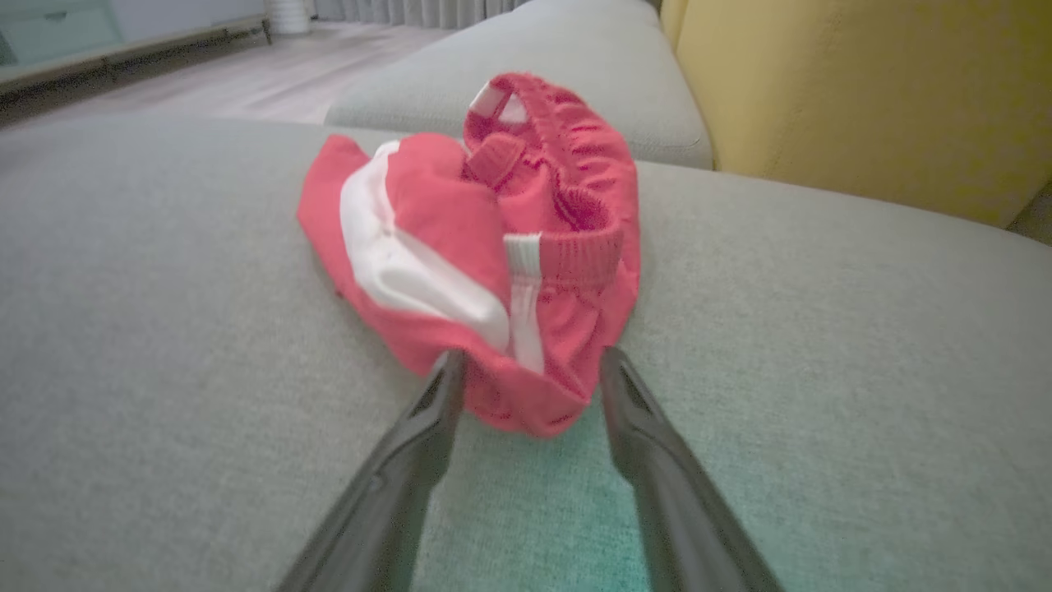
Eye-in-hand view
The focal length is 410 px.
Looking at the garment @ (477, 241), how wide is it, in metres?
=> 0.129 m
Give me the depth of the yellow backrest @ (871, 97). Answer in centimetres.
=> 37.3 cm
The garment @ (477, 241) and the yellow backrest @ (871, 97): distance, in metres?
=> 0.466 m
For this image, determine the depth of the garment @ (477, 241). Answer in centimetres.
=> 13.1 cm
